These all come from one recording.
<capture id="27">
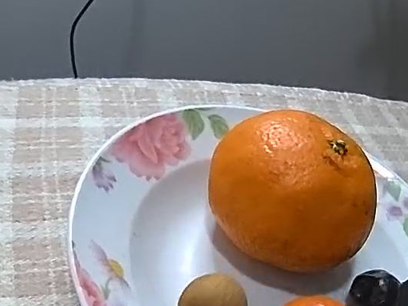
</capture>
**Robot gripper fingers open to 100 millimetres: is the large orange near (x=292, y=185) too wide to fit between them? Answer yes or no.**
no

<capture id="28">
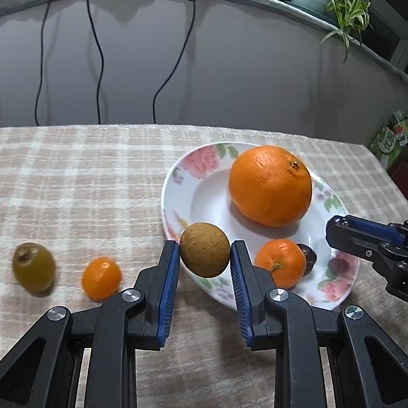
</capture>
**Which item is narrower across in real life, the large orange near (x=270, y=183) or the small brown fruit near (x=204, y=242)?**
small brown fruit

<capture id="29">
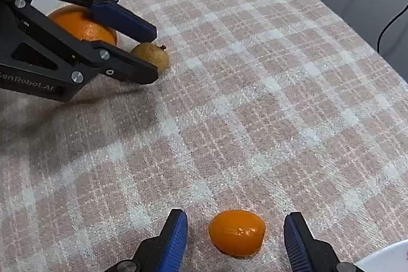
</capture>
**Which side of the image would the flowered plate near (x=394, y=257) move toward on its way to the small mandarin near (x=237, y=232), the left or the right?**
left

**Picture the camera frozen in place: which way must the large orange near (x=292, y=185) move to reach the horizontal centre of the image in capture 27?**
left

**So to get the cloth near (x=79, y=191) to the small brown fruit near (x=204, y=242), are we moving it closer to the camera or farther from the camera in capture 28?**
closer

